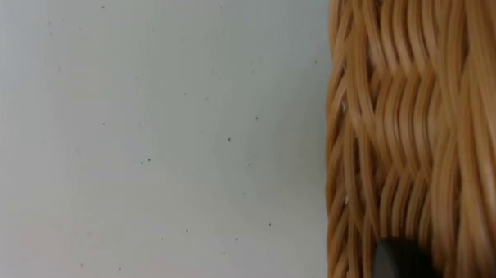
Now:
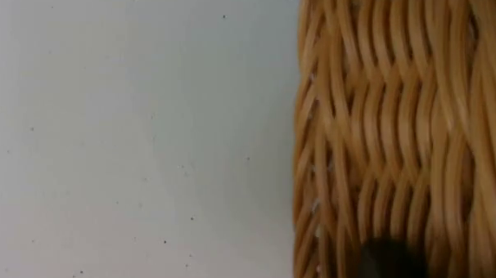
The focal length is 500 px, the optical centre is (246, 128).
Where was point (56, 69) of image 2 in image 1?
out of view
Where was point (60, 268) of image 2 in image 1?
[117, 156]
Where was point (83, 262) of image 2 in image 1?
[138, 151]
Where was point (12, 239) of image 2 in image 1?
[70, 123]
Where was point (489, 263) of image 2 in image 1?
on the gripper
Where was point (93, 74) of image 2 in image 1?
out of view
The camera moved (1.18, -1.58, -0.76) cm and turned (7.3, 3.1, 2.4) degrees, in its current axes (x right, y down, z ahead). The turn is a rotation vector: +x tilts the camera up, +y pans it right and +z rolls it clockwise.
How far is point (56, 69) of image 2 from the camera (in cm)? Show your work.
Match in image 1: out of view, so can't triangulate
Estimated depth ≈ 18.4 cm
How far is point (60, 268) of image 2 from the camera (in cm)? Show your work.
Match in image 1: (117, 156)
Lens distortion: small
Without the rotation = (117, 156) rotated by (-7.3, -3.1, -2.4) degrees = (88, 228)
Disparity in y = 228 - 268 = -40 px
Pixels from centre = 228 - 128 = 100 px
Depth = (focal length * move down - pixels from centre * move ahead) / disparity = (500 * (-1.58) - 100 * (-0.76)) / (-40) = (-790 - (-76)) / (-40) = -714 / (-40) = 17.9 cm
